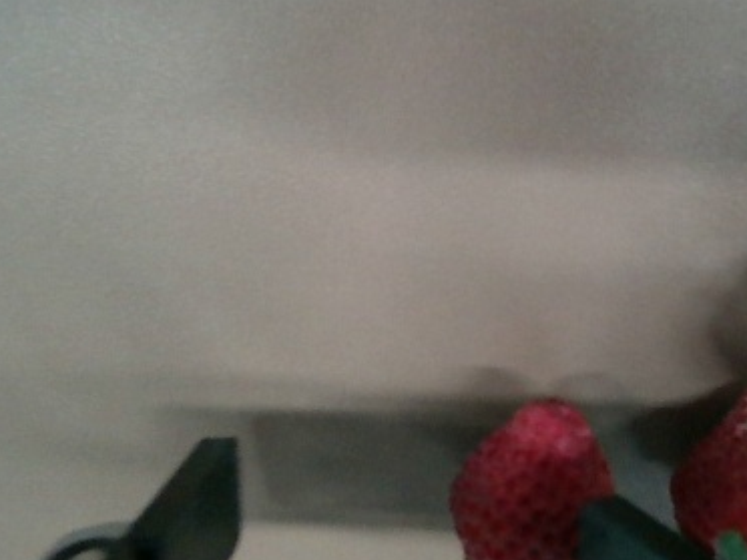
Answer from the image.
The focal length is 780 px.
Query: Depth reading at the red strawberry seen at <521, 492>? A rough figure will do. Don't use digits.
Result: fourteen centimetres
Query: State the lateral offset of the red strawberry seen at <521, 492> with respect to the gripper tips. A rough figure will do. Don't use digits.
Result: right: two centimetres
